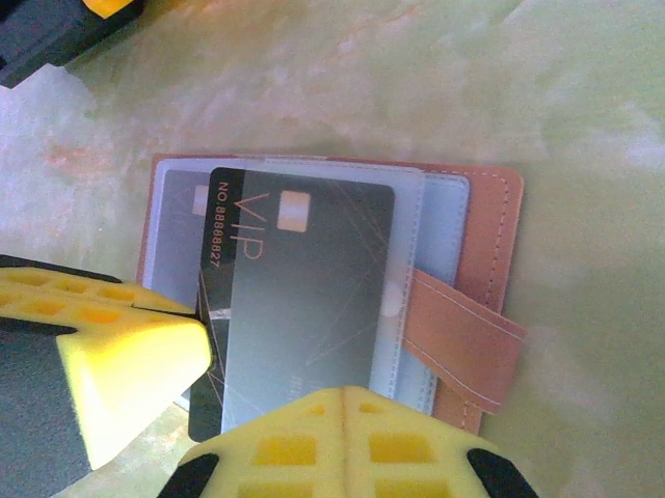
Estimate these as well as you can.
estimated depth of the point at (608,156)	10 cm
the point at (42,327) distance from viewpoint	9 cm
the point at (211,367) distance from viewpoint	12 cm
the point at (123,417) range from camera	10 cm
